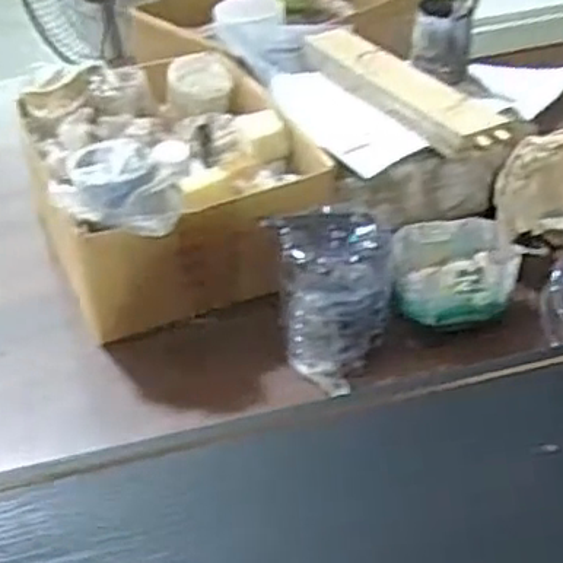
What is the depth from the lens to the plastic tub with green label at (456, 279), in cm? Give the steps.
Edge pixels: (392, 267), (520, 267)
Physical span parallel to the image plane ≈ 11.2 cm
Span in pixels = 520 - 392 = 128 px
Focal length ≈ 850 px
Depth = focal length · physical span / span in pixels = 850 · 11.2 / 128 = 74.4 cm
